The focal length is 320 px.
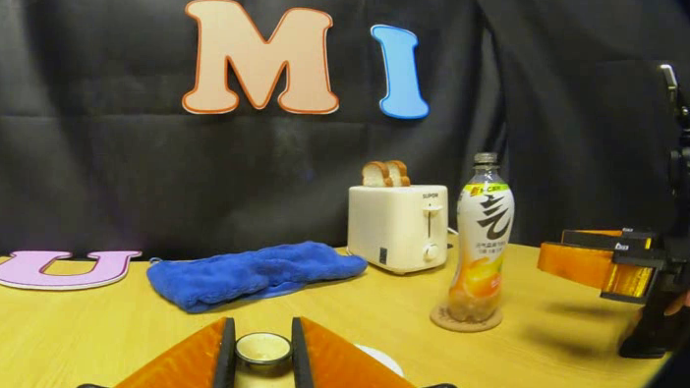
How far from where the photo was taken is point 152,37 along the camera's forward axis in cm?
51.6

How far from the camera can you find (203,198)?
64.5 cm

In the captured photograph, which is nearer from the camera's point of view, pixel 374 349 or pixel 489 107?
pixel 374 349

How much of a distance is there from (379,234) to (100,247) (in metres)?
0.612

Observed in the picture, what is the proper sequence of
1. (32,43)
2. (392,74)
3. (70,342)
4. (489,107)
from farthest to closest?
(489,107)
(392,74)
(32,43)
(70,342)

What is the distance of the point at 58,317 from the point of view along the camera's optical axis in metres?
0.238

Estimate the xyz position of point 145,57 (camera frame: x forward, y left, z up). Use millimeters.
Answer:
(519, 411, 341)

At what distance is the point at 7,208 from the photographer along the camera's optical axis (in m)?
0.389

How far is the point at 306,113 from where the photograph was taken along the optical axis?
70.4 cm

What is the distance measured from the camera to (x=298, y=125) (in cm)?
70.1

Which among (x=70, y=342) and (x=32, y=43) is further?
(x=32, y=43)

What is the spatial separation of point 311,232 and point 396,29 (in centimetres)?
69.3

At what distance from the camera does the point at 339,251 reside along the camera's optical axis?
732mm

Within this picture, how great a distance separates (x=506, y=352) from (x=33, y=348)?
0.480 metres

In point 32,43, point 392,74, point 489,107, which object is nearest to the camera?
point 32,43

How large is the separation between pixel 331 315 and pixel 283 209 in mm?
396

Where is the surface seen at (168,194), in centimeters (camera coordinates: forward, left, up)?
(60.7, 38.1, -0.5)

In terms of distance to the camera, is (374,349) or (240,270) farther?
(240,270)

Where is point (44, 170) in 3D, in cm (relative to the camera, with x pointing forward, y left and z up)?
(44.9, 63.8, 5.3)

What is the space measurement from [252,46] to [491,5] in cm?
100.6

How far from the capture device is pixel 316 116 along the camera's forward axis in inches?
28.39

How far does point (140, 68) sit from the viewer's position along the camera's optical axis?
1.710 feet

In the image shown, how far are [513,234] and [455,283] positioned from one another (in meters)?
0.842
